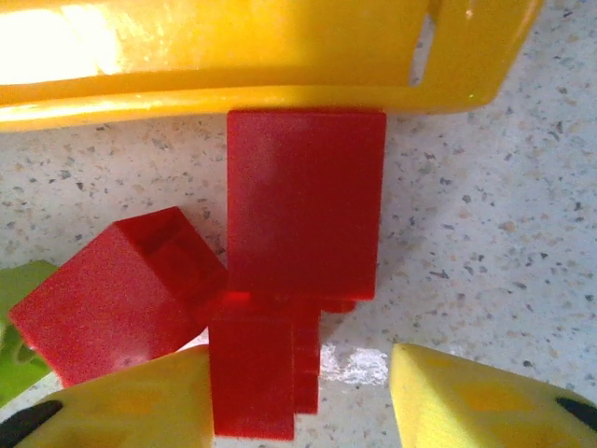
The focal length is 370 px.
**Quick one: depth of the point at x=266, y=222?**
3.0 in

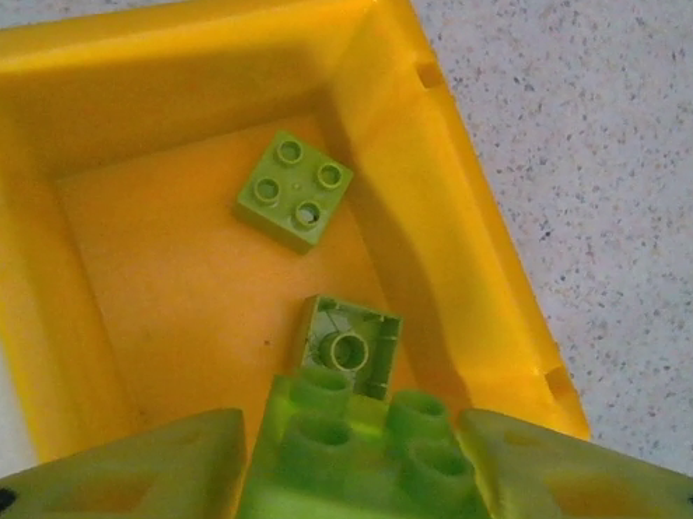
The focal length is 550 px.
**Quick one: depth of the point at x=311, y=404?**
3.4 in

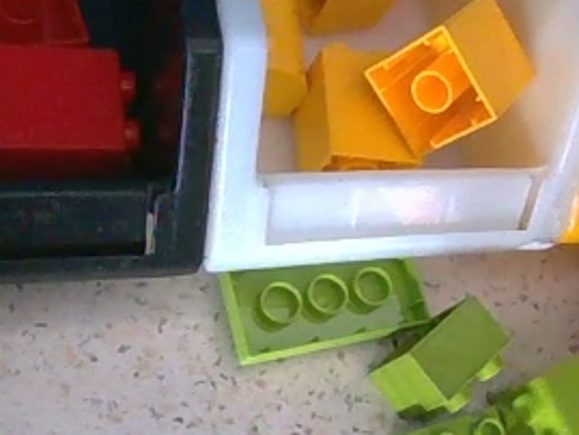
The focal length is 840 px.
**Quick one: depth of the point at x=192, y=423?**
9.8 in

